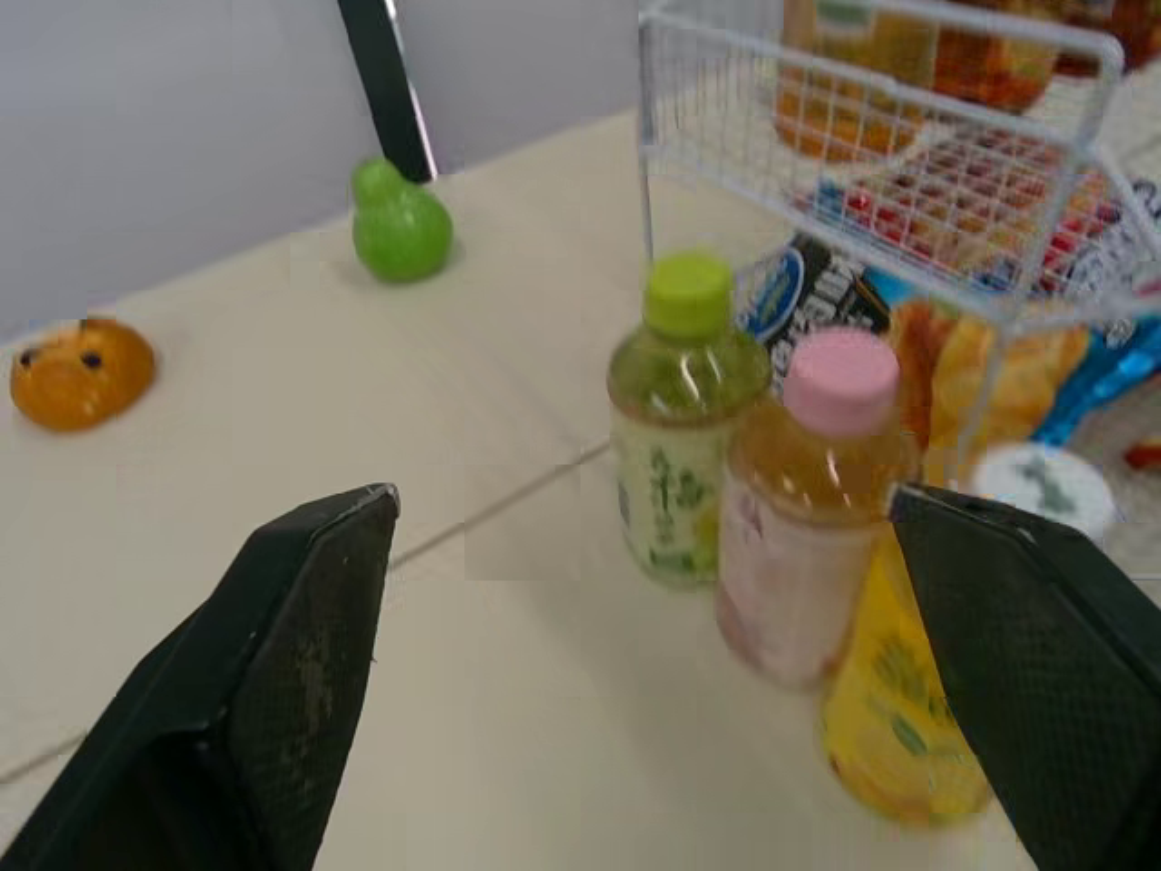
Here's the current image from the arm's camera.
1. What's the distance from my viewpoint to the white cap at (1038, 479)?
6.6 inches.
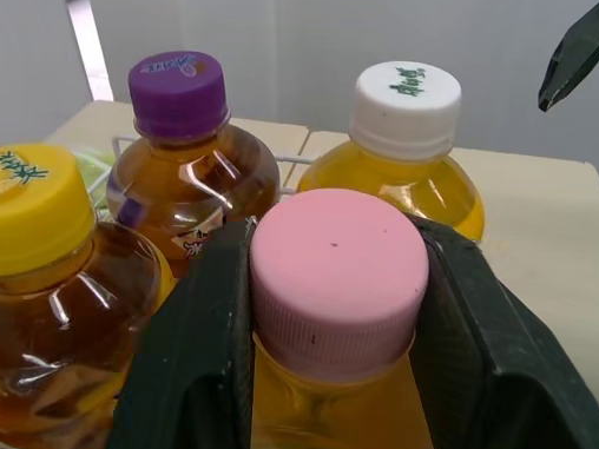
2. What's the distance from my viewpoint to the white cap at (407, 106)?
4.7 inches.
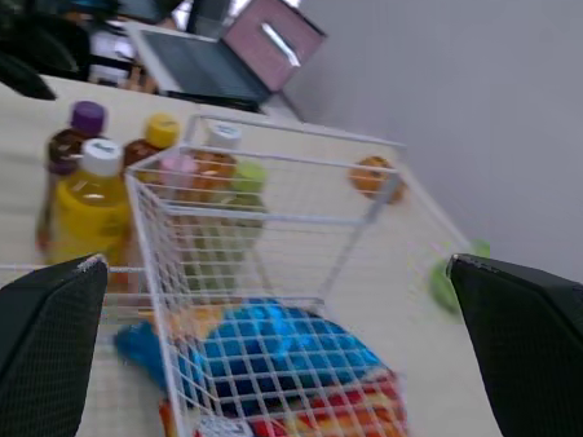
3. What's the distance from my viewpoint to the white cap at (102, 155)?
14.5 inches.
